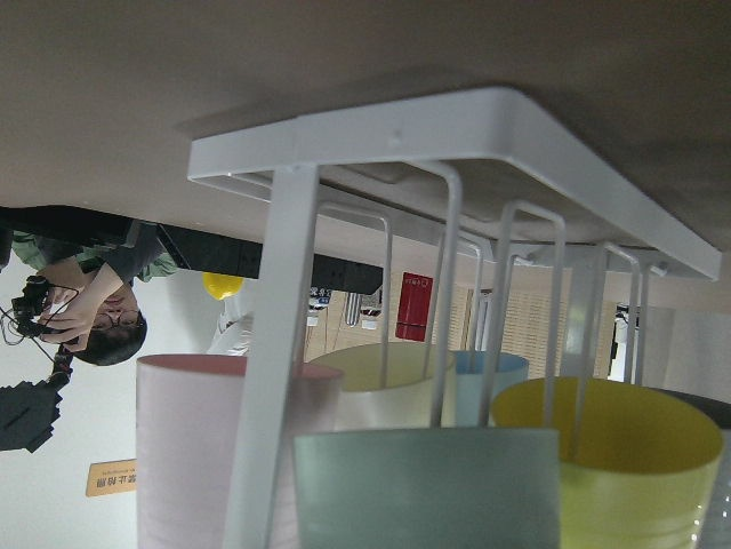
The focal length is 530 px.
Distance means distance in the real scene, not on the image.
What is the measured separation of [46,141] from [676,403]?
279 mm

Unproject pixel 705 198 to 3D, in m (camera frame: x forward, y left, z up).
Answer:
(0.171, -0.109, 0.026)

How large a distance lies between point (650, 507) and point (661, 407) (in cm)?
6.3

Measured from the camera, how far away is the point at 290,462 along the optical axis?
0.165 meters

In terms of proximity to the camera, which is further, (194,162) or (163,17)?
(194,162)

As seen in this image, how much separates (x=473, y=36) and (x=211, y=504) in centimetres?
14.8

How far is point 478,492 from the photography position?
11.2 centimetres

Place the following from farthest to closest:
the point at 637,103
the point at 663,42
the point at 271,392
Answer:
the point at 271,392 > the point at 637,103 > the point at 663,42

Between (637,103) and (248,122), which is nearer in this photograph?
(637,103)

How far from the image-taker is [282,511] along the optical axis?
0.550ft

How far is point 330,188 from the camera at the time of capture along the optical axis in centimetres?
23.9

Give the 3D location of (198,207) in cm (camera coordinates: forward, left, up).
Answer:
(39.4, 12.5, 5.2)

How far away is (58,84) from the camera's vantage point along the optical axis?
0.479 feet

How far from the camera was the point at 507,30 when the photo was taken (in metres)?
0.086

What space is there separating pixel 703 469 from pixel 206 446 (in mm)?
152

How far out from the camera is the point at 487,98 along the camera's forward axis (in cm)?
10.6

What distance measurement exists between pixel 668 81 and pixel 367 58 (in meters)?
0.056

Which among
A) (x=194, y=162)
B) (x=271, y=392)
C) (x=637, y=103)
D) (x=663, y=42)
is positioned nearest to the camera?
(x=663, y=42)

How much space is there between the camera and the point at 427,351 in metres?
0.270

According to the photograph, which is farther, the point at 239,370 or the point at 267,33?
the point at 239,370

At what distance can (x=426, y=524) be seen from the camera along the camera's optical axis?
0.111 metres

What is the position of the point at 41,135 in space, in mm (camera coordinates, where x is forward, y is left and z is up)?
(217, 133, 58)

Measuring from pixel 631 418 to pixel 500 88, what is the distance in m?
0.165
